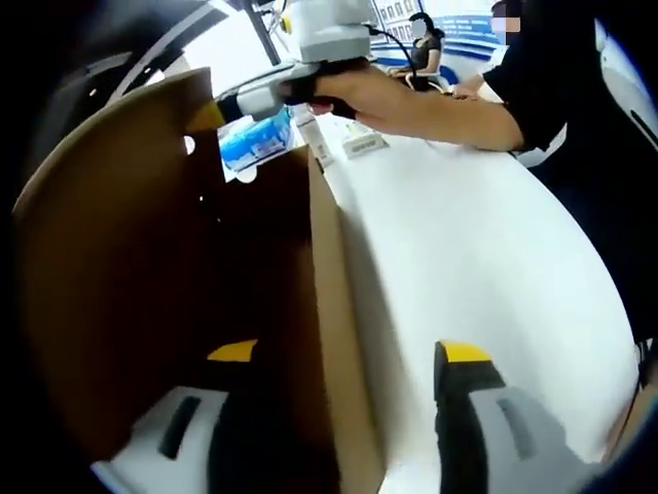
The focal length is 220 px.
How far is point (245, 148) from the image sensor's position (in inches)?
10.81

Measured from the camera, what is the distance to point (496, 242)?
17.5 centimetres

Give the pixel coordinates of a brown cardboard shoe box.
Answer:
[134,268]

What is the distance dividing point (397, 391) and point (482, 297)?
10.4 centimetres

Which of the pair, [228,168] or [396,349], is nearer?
[396,349]

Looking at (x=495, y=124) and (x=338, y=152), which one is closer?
(x=495, y=124)

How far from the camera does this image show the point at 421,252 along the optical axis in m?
0.198

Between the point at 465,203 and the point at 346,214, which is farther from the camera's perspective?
the point at 346,214

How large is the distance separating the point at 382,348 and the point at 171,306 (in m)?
0.192

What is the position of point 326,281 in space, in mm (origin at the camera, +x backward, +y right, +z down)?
(-134, -11, 19)

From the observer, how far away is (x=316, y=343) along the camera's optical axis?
179 mm

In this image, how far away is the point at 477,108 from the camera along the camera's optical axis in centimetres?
19.6

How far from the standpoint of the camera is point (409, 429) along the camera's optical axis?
0.379 feet

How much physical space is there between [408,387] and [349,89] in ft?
0.824

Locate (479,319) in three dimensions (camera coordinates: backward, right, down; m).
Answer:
(-0.146, 0.111, 0.056)

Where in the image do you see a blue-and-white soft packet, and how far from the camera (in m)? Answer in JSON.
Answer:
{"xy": [256, 142], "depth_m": 0.272}

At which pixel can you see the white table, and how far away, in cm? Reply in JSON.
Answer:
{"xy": [482, 268], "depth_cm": 16.8}

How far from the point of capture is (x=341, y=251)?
21.1cm

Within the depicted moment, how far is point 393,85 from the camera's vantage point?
0.157 metres

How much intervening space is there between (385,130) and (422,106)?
0.160 feet
